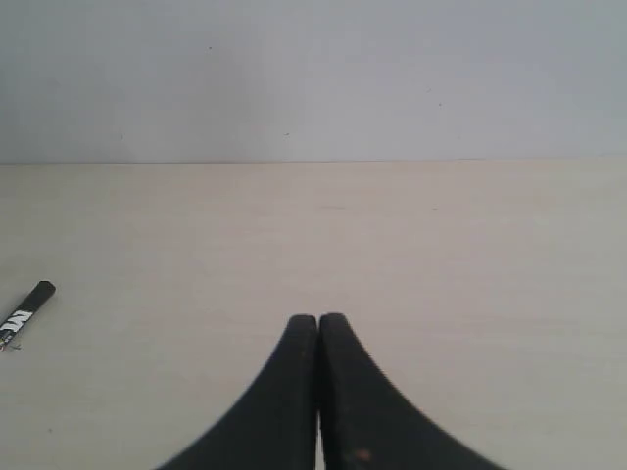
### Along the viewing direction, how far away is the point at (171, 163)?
The camera is 0.681 m from the point at (171, 163).

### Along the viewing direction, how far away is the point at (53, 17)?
The camera is 0.604 m from the point at (53, 17).

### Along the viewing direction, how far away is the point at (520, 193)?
The camera is 0.559 m from the point at (520, 193).

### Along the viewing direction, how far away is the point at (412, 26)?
The camera is 0.577 m from the point at (412, 26).

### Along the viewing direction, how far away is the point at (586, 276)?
The camera is 0.424 m from the point at (586, 276).

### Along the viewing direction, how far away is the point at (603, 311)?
The camera is 0.387 m from the point at (603, 311).

